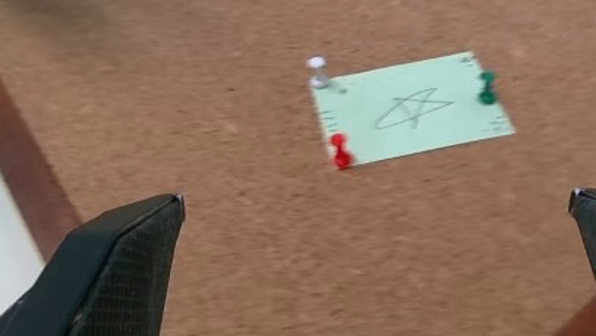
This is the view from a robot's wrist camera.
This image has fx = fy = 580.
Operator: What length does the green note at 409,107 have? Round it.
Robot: close to 8 cm
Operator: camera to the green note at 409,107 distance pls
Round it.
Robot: Around 25 cm.
